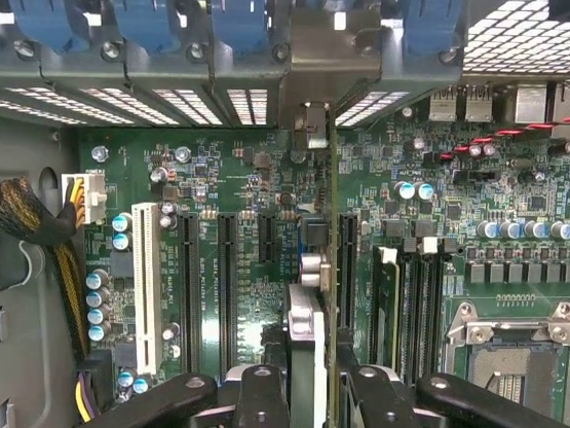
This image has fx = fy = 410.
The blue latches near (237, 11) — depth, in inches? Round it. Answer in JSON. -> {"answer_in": 3}
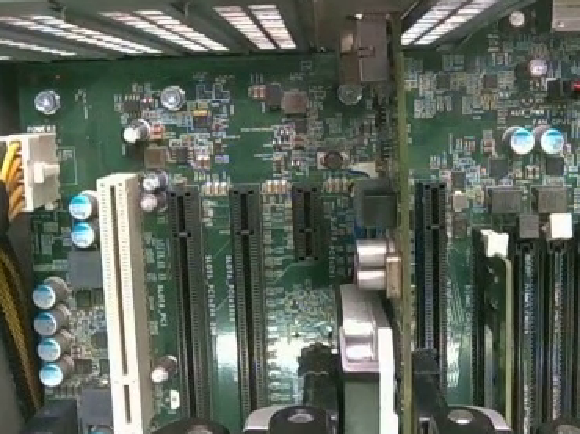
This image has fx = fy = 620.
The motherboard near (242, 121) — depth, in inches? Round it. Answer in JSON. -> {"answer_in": 8}
